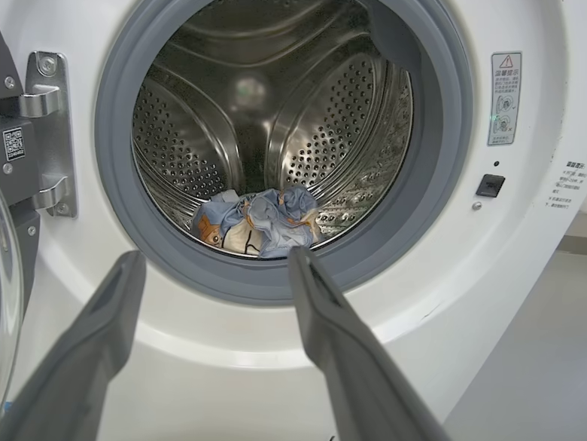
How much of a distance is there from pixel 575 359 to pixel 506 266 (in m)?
0.657

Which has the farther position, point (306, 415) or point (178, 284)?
point (306, 415)

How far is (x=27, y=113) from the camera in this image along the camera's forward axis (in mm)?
211

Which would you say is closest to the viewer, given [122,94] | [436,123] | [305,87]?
[122,94]

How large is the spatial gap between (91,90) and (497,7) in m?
0.301

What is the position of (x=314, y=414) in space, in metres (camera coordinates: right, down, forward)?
(0.023, 0.234, 0.471)

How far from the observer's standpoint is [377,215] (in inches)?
16.19

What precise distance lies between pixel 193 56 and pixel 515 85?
38.6cm

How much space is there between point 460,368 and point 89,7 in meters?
0.517

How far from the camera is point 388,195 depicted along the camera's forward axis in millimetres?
407

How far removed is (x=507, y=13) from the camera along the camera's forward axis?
28.0cm

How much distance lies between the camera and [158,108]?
524 millimetres

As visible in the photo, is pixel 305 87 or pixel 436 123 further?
pixel 305 87

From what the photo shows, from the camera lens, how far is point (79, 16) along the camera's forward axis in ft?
0.713

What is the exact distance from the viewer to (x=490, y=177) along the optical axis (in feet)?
1.168

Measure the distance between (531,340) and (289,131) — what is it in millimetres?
719

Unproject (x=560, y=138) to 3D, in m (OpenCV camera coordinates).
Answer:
(0.216, -0.068, 0.330)

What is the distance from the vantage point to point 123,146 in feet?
0.887

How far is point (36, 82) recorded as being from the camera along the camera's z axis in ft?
0.736

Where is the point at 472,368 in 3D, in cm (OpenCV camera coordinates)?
(20.4, 17.0, 47.4)

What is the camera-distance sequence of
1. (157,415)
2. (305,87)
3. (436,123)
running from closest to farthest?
1. (436,123)
2. (157,415)
3. (305,87)

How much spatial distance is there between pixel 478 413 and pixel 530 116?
0.563 metres

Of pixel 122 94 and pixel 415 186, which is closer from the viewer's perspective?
pixel 122 94
